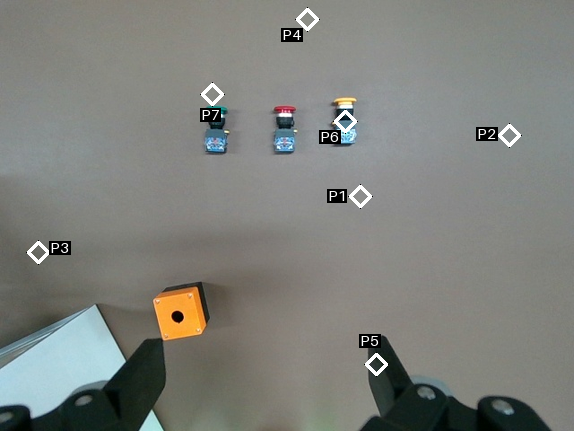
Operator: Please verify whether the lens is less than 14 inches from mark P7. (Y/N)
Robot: N
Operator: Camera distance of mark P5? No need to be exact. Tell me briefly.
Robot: Somewhere near 5 inches.
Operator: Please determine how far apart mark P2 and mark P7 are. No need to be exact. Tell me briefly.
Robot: About 21 inches.
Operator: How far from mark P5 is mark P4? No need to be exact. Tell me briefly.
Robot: Close to 24 inches.
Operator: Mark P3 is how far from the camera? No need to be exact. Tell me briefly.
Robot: Estimated at 26 inches.
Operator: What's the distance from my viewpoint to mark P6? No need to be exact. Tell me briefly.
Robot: Approximately 23 inches.
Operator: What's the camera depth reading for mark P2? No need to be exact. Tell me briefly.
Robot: Somewhere near 24 inches.
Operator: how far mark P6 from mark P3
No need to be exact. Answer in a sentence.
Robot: I get 25 inches.
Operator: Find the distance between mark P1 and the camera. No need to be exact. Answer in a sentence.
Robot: Its depth is about 25 inches.
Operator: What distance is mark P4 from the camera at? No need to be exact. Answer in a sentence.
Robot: The camera is 24 inches from mark P4.
